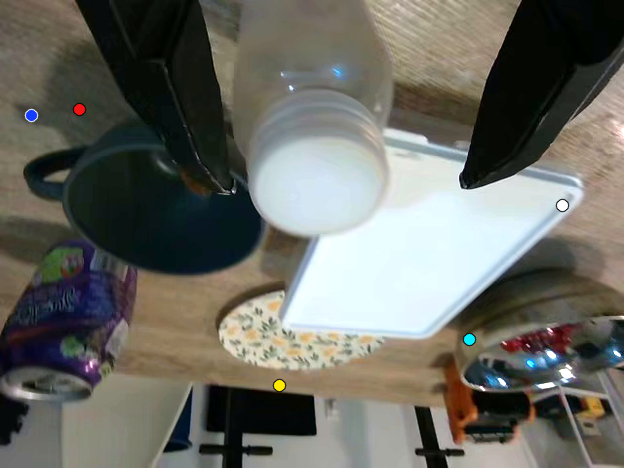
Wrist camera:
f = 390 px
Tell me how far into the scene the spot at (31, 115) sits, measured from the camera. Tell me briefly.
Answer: 21.7 centimetres.
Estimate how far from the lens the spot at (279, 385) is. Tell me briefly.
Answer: Its depth is about 55.2 centimetres.
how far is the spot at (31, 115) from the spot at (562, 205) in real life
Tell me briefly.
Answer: About 30.7 centimetres.
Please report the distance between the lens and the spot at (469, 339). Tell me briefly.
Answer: The spot at (469, 339) sits about 35.8 centimetres away.
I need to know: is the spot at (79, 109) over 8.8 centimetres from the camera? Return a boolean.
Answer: true
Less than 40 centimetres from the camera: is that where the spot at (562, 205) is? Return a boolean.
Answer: true
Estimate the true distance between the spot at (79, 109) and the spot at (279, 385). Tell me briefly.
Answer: Straight line: 44.8 centimetres.
